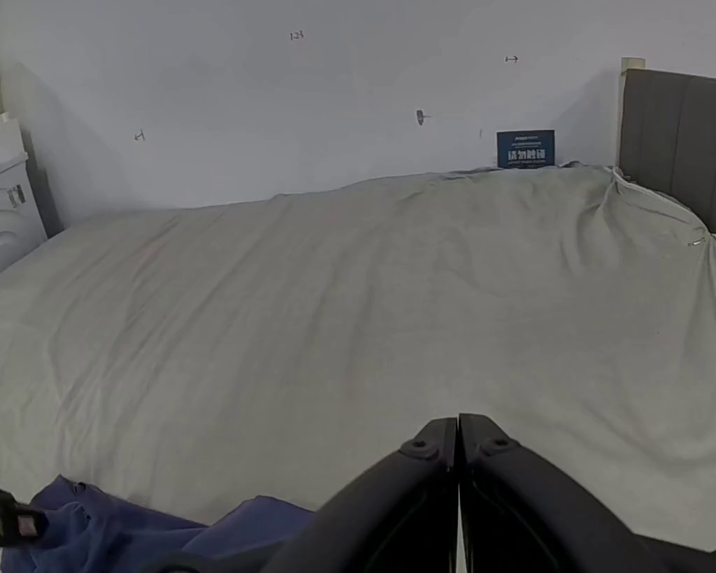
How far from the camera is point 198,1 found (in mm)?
979

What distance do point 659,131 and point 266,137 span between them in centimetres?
109.0

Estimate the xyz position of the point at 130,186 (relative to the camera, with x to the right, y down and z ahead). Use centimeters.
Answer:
(-87.9, -34.1, 134.7)

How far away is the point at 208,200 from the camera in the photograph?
131.2cm

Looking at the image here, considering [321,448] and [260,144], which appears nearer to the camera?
[321,448]

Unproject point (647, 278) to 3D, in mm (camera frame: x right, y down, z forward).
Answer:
(417, -4, 472)

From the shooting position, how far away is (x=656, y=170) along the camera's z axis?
2.255ft

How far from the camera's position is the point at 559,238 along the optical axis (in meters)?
0.627

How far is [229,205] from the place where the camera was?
3.873ft

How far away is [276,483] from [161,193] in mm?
1262

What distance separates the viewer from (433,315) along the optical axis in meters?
0.534

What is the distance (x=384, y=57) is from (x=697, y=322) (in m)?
1.000

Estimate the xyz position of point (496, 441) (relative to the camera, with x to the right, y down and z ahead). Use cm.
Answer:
(3.0, 3.7, 8.5)

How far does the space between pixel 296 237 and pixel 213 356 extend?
37.5 centimetres

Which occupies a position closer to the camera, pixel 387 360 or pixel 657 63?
pixel 387 360

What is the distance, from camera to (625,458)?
0.286 meters

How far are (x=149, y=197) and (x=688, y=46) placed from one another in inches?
74.68

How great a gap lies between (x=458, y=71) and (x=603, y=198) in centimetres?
55.2

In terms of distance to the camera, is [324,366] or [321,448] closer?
[321,448]

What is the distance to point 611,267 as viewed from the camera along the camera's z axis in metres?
0.519

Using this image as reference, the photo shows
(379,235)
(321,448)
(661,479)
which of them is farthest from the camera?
(379,235)

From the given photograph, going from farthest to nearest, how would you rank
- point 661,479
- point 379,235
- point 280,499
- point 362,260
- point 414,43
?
point 414,43, point 379,235, point 362,260, point 280,499, point 661,479

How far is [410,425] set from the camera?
0.395 meters
